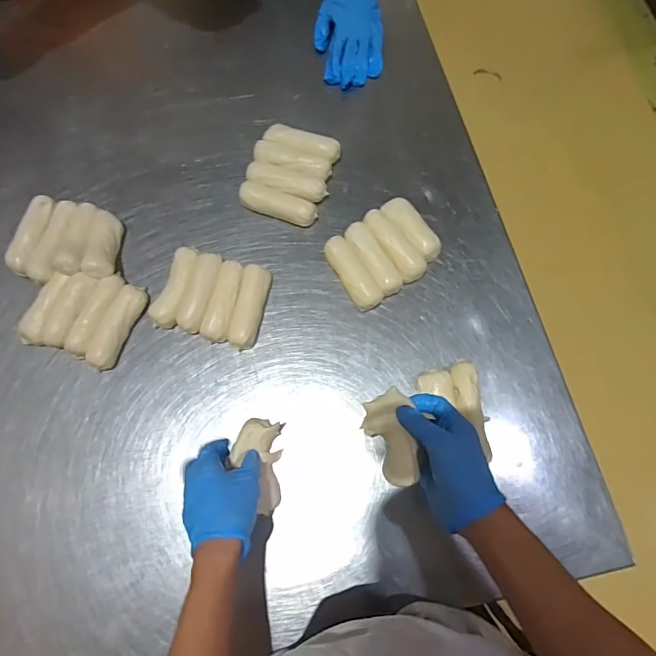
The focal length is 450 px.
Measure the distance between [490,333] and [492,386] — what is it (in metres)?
0.068

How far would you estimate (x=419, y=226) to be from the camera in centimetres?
58.7

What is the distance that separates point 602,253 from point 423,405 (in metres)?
1.936

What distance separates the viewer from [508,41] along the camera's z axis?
1.921m

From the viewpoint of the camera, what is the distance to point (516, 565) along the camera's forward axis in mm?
375

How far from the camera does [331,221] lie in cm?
62.9

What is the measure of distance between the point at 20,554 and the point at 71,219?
0.417 meters

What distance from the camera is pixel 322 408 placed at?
22.39 inches

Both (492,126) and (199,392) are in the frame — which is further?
(492,126)

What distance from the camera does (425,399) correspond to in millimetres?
475

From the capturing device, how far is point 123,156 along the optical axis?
81.6cm

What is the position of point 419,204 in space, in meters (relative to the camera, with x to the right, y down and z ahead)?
(0.130, -0.176, 0.634)

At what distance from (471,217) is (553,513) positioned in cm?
38.8

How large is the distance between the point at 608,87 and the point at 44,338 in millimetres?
2275

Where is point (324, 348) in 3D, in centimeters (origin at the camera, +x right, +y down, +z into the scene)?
(-0.5, 2.7, 58.4)

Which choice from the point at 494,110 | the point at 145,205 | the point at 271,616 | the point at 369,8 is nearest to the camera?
the point at 271,616

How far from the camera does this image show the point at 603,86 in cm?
189.1

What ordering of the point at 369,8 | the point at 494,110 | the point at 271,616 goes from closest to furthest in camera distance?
the point at 271,616
the point at 369,8
the point at 494,110

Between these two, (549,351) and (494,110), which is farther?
(494,110)

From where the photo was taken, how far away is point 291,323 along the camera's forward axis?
59.1cm

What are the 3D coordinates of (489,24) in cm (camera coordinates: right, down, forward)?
(70.0, -131.8, 193.2)

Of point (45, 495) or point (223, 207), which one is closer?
point (45, 495)

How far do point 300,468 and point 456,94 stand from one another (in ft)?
6.588
